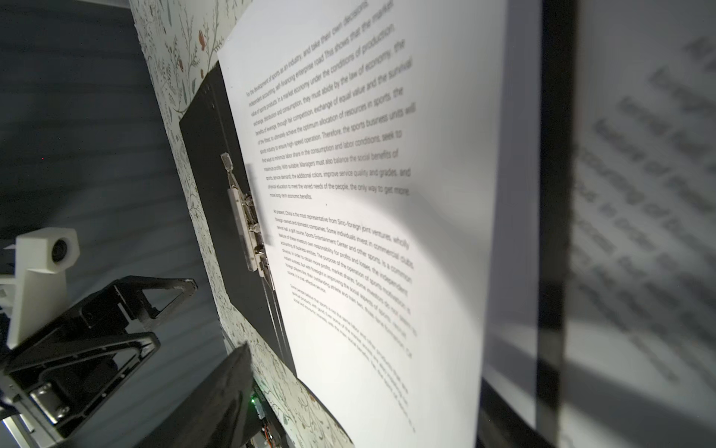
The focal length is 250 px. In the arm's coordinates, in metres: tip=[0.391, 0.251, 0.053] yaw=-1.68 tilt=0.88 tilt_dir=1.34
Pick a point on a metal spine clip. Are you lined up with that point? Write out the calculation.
Metal spine clip: pixel (242, 201)
Where the gripper would land if it went straight down: (409, 311)
Error right in the picture ~ -0.180 m
Error up in the picture ~ 0.009 m
Picture right, in the arm's axes = (cos(yaw), sin(yaw)) = (cos(-1.68), sin(-1.68)) = (-0.109, -0.994)
Picture up, in the arm's axes = (-sin(yaw), cos(yaw)) = (0.994, -0.109)
Move = error right * picture right + error up * picture up = -0.180 * (-0.109, -0.994) + 0.009 * (0.994, -0.109) = (0.029, 0.178) m
Goal = tip + move = (0.391, 0.251) + (0.029, 0.178) = (0.420, 0.429) m
Distance to move = sqrt(0.029**2 + 0.178**2) = 0.180 m
Lined up (within 0.02 m)? 0.180 >= 0.02, so no
